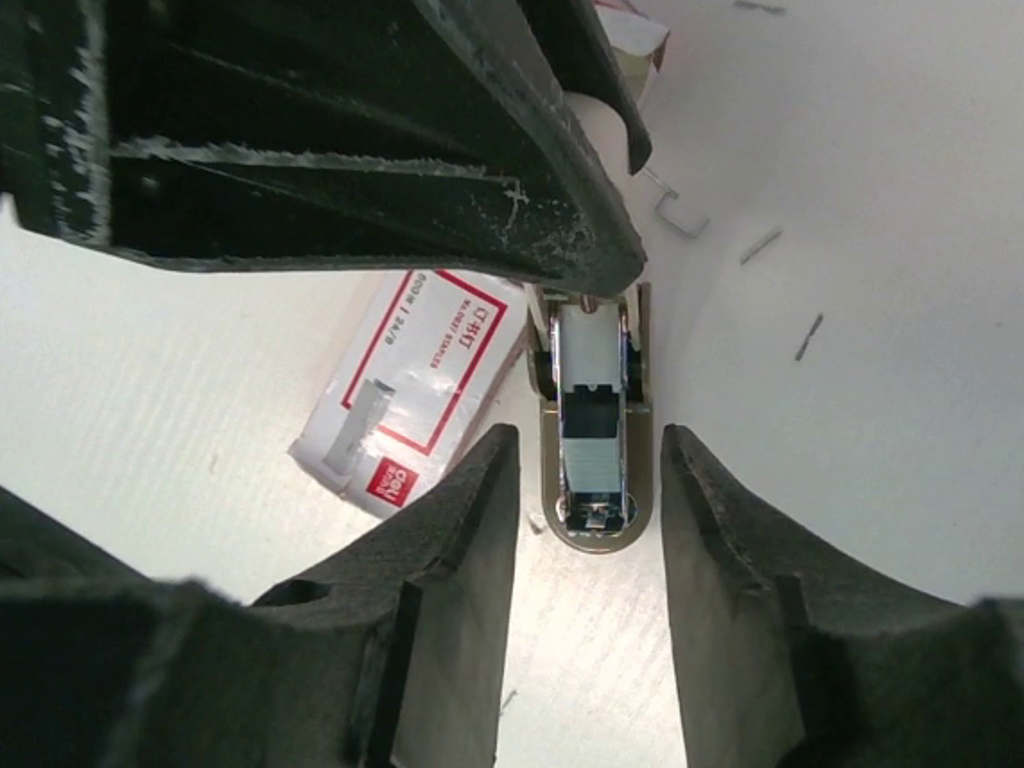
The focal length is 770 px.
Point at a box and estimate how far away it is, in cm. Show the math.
Location: (436, 345)
Endpoints: (351, 344), (475, 419)
Apparent size = sqrt((475 - 351)^2 + (419 - 344)^2) = 145 px
True size ≈ 3.7 cm
Distance from the camera = focal length * true size / apparent size = 770 * 3.7 / 145 = 19.6 cm
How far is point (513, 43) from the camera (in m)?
0.09
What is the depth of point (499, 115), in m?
0.10
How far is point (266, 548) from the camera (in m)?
0.21
